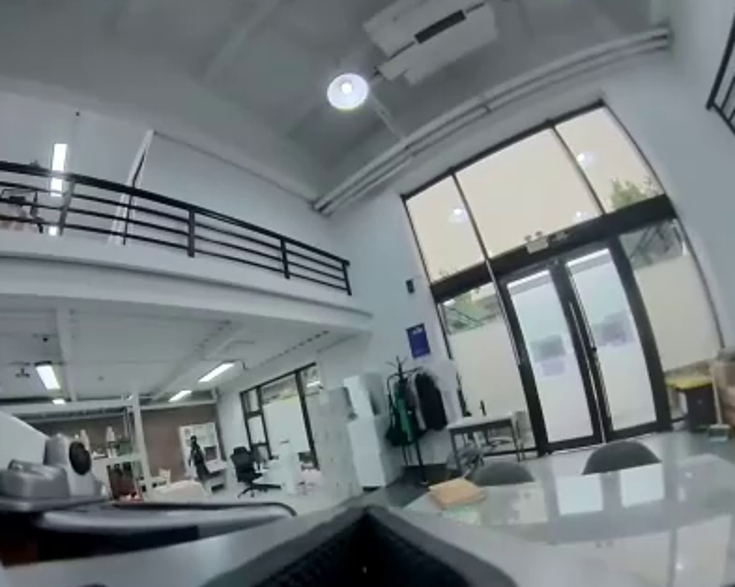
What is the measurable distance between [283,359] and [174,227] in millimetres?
3515

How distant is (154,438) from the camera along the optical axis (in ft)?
15.601

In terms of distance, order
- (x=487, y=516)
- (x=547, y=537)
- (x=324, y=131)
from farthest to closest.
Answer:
1. (x=324, y=131)
2. (x=487, y=516)
3. (x=547, y=537)

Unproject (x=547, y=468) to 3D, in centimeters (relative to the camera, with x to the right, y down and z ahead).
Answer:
(203.1, 183.4, 238.6)

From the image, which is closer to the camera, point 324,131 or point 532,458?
point 532,458

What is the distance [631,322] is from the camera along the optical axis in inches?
104.26

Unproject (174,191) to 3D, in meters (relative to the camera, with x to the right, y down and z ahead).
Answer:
(-2.190, -1.275, 2.958)

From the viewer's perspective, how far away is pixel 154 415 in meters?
4.993

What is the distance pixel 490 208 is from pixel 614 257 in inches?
70.20

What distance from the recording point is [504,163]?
398.5 cm

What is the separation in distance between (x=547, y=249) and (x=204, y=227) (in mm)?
4062

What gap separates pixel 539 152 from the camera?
368.9cm

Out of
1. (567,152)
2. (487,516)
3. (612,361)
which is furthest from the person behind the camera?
(567,152)

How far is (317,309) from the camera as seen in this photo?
3590 mm

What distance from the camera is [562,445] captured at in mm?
2743

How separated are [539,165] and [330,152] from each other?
3431 mm

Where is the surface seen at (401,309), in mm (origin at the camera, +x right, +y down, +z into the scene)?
(498, 227, 4171)

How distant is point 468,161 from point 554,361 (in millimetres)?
3222

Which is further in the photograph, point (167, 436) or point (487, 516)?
point (167, 436)

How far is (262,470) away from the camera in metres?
5.352

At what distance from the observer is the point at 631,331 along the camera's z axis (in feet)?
8.617

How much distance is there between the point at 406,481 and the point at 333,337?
258.5cm

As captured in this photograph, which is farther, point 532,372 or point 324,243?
point 324,243
